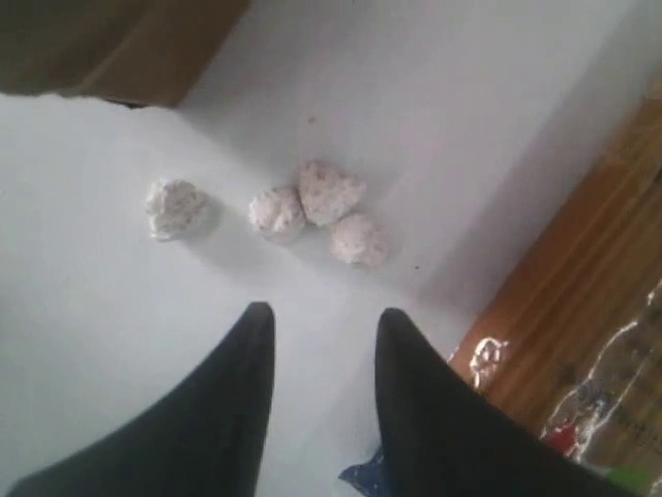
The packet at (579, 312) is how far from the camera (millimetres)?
145

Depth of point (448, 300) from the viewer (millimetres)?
164

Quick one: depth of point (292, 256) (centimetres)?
16

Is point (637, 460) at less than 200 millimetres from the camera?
yes

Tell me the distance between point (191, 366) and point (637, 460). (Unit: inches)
5

